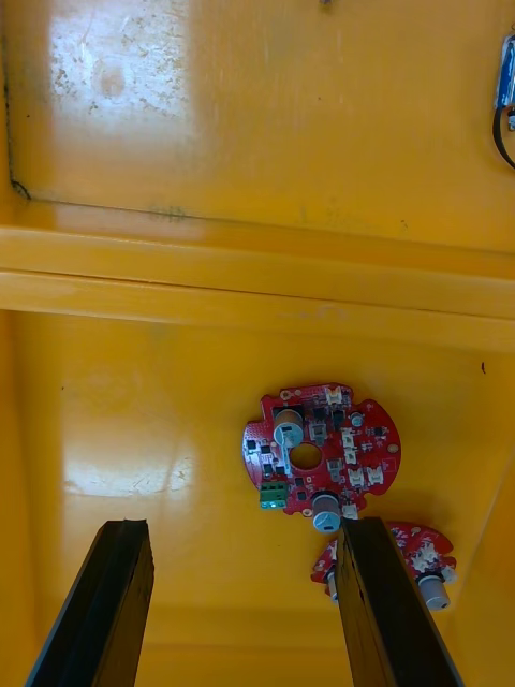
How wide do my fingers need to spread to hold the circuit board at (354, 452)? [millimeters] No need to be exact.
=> 91 millimetres
